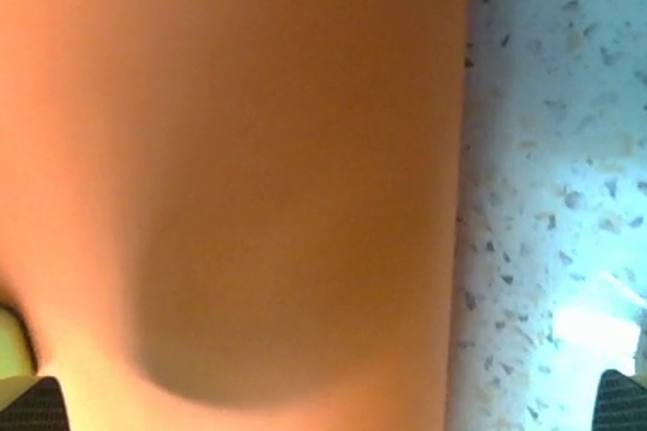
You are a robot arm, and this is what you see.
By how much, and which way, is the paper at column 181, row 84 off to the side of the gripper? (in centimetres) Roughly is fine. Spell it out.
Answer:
Left by two centimetres.
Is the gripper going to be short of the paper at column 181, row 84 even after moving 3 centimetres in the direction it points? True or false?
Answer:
False.
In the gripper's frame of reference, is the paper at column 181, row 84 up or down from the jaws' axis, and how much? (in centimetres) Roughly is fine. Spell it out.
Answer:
Up by four centimetres.
